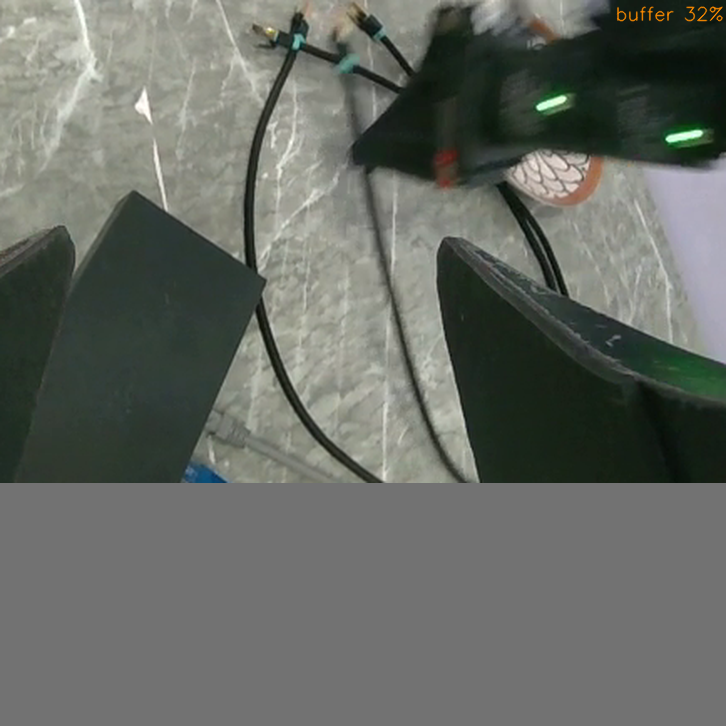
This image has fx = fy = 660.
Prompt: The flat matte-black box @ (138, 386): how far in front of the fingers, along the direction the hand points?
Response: 4.7 cm

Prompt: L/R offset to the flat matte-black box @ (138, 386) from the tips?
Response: 6.7 cm left

